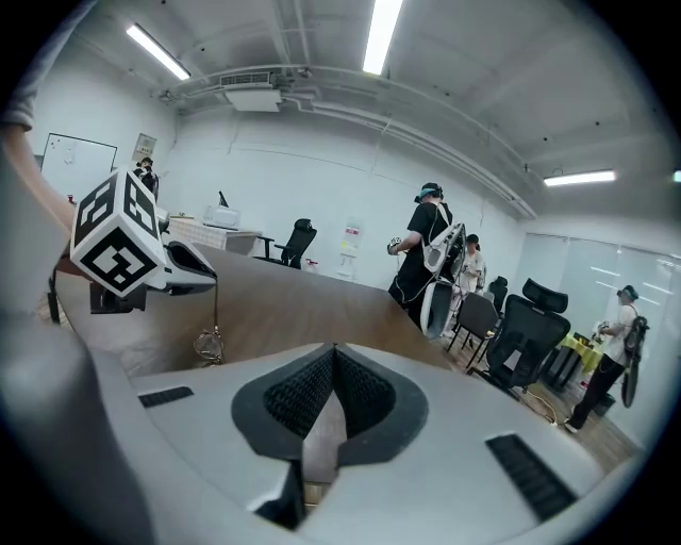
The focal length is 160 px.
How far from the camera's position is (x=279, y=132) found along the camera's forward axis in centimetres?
224.3

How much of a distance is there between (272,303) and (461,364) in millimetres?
2140

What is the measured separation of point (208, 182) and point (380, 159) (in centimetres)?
314.7

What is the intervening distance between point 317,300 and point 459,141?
359.8 cm

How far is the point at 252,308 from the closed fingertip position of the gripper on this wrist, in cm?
36.5

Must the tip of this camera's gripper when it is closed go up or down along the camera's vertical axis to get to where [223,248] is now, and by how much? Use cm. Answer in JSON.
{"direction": "up", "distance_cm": 25.7}

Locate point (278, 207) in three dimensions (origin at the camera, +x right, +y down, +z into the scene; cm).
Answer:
(-94.2, -96.6, 245.8)

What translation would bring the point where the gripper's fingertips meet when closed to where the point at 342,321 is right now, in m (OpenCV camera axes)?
(0.024, 0.110, 0.349)

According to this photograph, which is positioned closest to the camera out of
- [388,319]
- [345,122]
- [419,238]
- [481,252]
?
[388,319]

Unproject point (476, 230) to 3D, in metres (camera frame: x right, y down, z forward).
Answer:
(2.763, -0.709, 2.557)

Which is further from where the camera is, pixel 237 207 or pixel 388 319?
pixel 237 207

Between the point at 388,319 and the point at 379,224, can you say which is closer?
the point at 388,319

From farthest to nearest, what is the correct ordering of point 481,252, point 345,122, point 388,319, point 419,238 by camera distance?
point 481,252, point 345,122, point 419,238, point 388,319

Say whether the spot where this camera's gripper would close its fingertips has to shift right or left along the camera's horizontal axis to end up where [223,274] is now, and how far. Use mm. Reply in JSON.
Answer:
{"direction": "left", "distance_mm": 417}

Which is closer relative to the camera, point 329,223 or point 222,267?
point 222,267

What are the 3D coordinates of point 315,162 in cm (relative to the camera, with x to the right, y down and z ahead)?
(-33.6, -169.8, 235.7)

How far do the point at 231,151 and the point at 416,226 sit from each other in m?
3.298

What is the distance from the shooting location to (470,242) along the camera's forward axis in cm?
194.5

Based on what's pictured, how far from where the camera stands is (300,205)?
8.079 feet

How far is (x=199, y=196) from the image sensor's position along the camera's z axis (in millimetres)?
2383

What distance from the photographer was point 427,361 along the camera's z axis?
346 mm

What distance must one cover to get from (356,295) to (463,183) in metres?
3.379

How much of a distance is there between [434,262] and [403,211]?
1.807 metres

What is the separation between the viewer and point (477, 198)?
2.465 m

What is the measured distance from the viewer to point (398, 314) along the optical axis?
1.989 feet

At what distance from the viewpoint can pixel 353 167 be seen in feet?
7.816

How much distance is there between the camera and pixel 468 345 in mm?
1864
